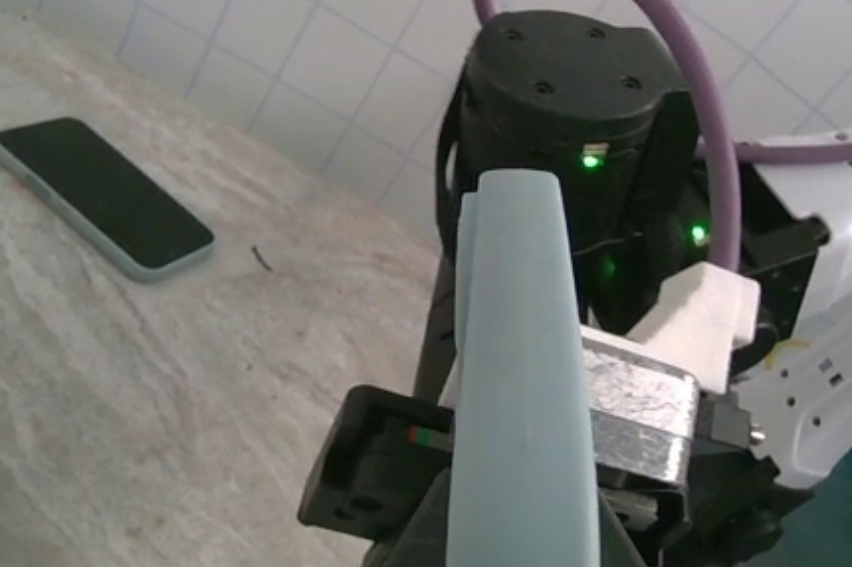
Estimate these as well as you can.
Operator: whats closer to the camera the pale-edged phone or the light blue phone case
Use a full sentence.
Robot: Of the pale-edged phone and the light blue phone case, nearest the camera position is the light blue phone case.
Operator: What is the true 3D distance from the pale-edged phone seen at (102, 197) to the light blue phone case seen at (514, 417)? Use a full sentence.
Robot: Measured point to point, the pale-edged phone and the light blue phone case are 52.8 centimeters apart.
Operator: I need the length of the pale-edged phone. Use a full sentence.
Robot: The estimate for the length of the pale-edged phone is 15.2 centimeters.
